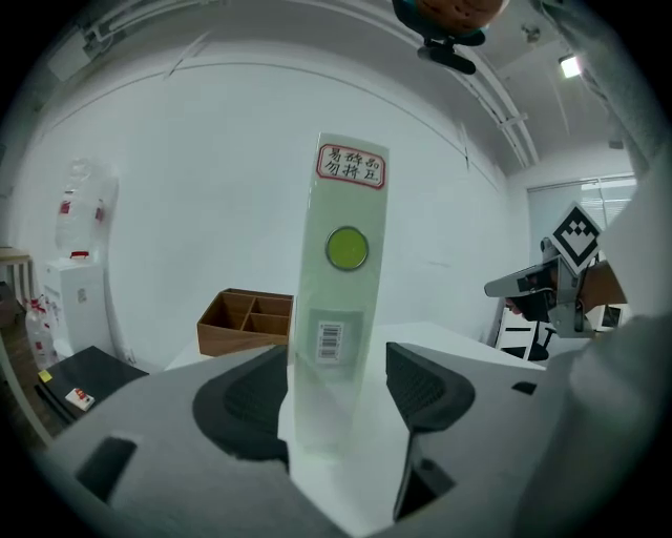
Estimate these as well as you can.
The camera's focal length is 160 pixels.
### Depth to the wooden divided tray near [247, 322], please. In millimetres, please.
306 mm

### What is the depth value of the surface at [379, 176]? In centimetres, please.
10 cm

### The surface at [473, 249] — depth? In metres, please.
1.14 m

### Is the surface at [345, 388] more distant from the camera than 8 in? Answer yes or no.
no

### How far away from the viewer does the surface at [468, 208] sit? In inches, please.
43 in

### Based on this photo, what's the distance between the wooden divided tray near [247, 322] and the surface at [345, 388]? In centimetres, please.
28 cm

